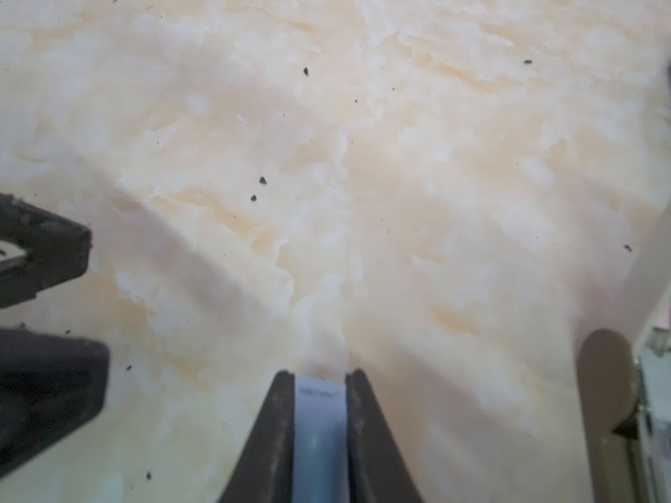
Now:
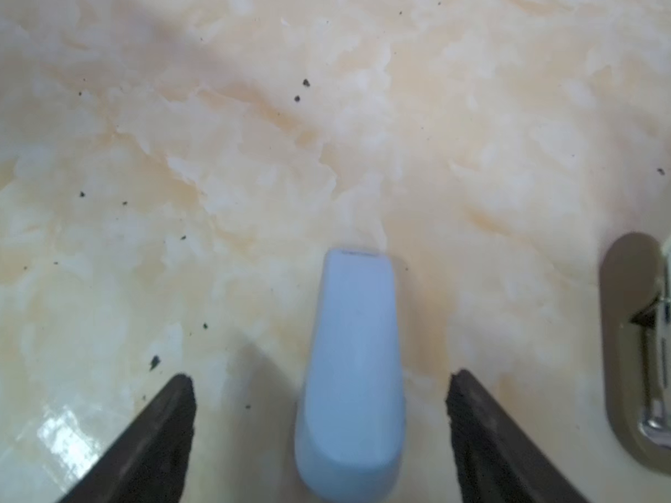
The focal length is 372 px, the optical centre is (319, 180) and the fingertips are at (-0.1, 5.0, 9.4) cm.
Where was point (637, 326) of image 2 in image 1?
[621, 438]
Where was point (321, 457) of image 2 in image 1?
out of view
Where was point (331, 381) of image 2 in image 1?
out of view
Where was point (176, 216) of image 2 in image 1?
[122, 343]
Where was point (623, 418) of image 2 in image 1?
out of view
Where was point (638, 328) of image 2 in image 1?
[622, 440]
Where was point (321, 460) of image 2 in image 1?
out of view
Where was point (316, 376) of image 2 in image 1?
out of view
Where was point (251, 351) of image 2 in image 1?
out of view
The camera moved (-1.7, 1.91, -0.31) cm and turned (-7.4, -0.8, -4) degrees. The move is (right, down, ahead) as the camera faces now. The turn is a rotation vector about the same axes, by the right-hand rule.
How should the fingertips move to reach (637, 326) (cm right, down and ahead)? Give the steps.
Same point in image 1: (621, 438)
Lens distortion: small
Corrected for the turn = (621, 438) rotated by (7.4, 0.8, 4) degrees = (589, 393)
Shift in y = 393 - 326 = 67 px
Pixels from centre = 393 - 180 = 213 px
Depth = (focal length * move down - pixels from centre * move ahead) / shift = (372 * 1.91 - 213 * (-0.31)) / 67 = (710.52 - (-66.03)) / 67 = 776.55 / 67 = 11.6 cm
Right of the camera: about 10.0 cm
Down from the camera: about 4.3 cm
Offset = (right, down, depth) - fingertips = (10.0, 4.3, 11.6) - (-0.1, 5.0, 9.4) = (10.1, -0.7, 2.2) cm
Would closing now pinch that exact spot? no
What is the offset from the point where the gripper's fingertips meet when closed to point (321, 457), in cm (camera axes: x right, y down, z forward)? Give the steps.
Same point in image 1: out of view, so can't triangulate
Depth by eye: about 8.1 cm
Right of the camera: about 0.0 cm
Down from the camera: about 5.6 cm
Offset = (right, down, depth) - fingertips = (0.0, 5.6, 8.1) - (-0.1, 5.0, 9.4) = (0.1, 0.6, -1.3) cm
Would closing now pinch that exact spot? yes
